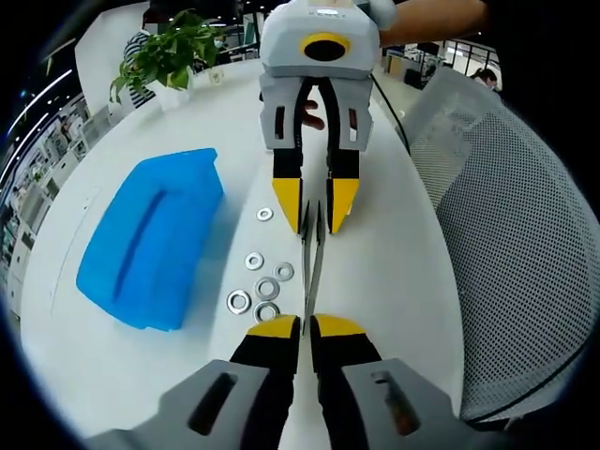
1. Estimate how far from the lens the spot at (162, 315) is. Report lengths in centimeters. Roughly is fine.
Measured from the camera, the spot at (162, 315) is 10 centimeters away.
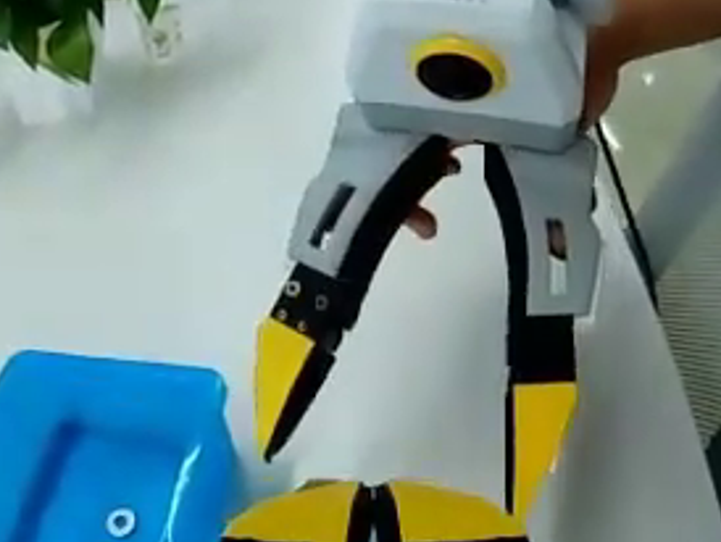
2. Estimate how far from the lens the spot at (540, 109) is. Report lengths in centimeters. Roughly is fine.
Measured from the camera, the spot at (540, 109) is 16 centimeters away.
